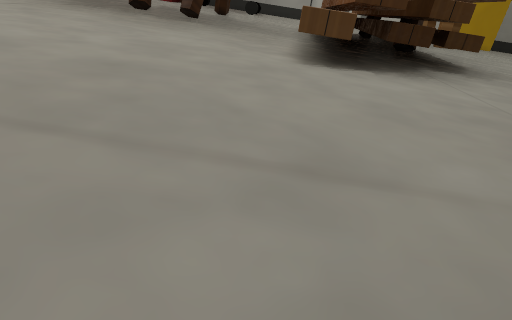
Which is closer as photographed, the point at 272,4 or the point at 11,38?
the point at 11,38

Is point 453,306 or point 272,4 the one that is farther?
point 272,4

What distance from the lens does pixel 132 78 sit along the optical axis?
0.41m

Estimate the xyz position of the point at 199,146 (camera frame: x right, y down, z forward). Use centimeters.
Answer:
(-4.3, -1.0, 25.2)

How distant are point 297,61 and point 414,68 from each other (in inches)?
17.07

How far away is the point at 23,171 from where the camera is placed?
187mm

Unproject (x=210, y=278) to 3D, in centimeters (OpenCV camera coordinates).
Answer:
(-1.9, 4.9, 13.6)

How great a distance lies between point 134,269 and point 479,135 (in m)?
0.42

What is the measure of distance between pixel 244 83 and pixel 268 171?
26.6 cm

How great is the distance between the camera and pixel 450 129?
1.327 feet

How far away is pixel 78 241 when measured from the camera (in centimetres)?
14.4

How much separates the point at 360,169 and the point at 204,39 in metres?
0.72

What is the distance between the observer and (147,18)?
1.19 m

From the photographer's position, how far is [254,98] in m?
0.40

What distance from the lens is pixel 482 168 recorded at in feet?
0.98

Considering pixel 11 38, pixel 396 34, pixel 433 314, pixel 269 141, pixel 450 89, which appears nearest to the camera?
pixel 433 314

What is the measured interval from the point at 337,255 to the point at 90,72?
0.37 meters

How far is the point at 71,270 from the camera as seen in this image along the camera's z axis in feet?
0.42

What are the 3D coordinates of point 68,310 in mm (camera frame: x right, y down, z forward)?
(-64, 52, 114)

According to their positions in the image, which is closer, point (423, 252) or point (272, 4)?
point (423, 252)

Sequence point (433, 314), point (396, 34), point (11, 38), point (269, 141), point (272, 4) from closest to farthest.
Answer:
point (433, 314) < point (269, 141) < point (11, 38) < point (396, 34) < point (272, 4)

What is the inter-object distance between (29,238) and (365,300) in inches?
5.67

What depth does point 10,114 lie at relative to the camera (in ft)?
0.84
